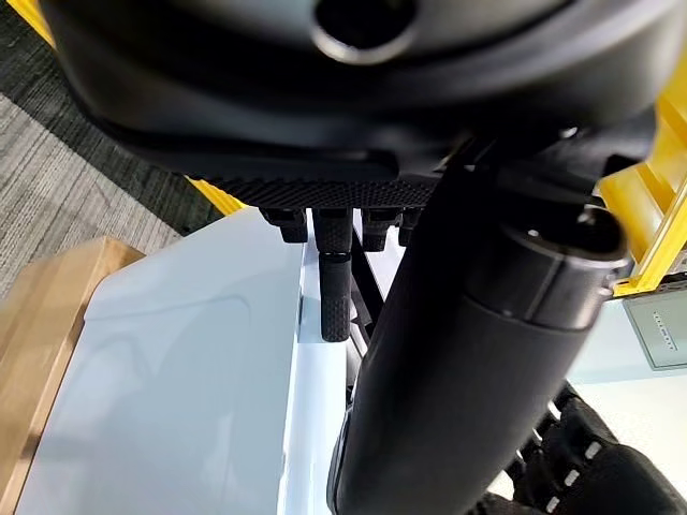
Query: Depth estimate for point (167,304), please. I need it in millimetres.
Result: About 274 millimeters.
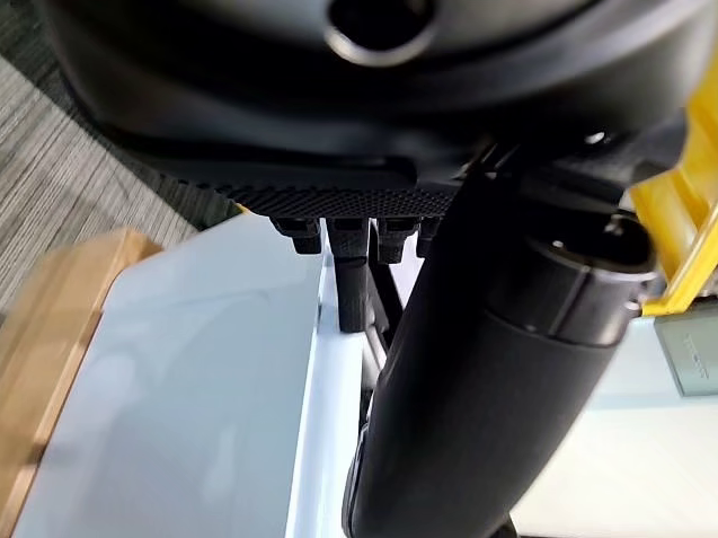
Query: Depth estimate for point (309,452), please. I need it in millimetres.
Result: About 155 millimeters.
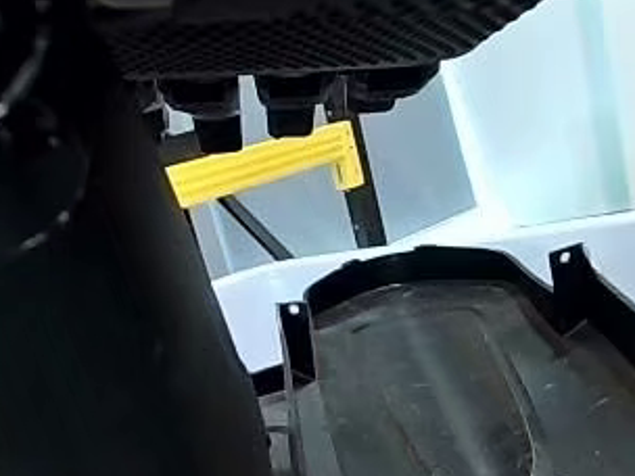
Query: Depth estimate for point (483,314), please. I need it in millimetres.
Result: About 346 millimeters.
